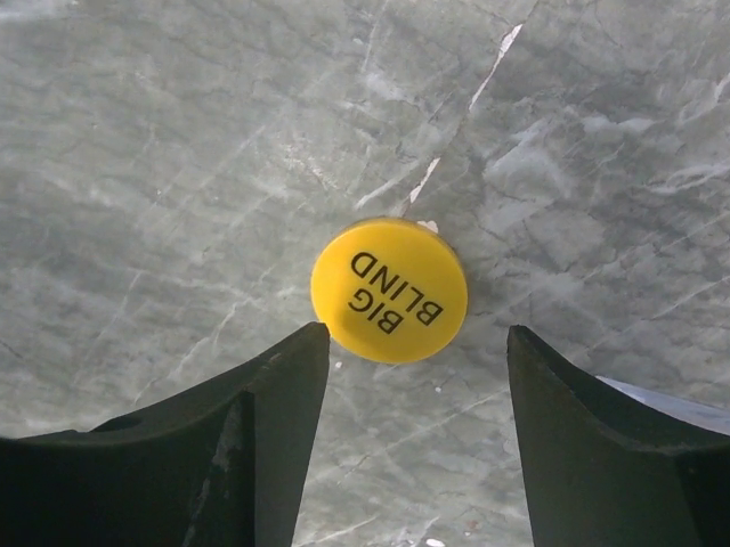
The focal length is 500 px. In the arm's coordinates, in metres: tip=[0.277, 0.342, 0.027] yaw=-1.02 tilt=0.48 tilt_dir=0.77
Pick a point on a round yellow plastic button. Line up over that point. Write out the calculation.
Round yellow plastic button: at (390, 296)
Going straight down, the gripper lands at: (420, 316)
Offset right in the picture ≈ -0.009 m
Offset up in the picture ≈ 0.006 m
Picture right, in the arm's axes = (cos(yaw), sin(yaw)) = (cos(-1.02), sin(-1.02)) = (0.523, -0.852)
Picture up, in the arm's axes = (-sin(yaw), cos(yaw)) = (0.852, 0.523)
Move = offset right · picture right + offset up · picture up = -0.009 · (0.523, -0.852) + 0.006 · (0.852, 0.523) = (0.000, 0.011) m
Target = tip + move = (0.277, 0.342) + (0.000, 0.011) = (0.277, 0.353) m
Distance to move = √(0.000² + 0.011²) = 0.011 m
Already lined up (within 0.02 m)? 0.011 < 0.02, so yes
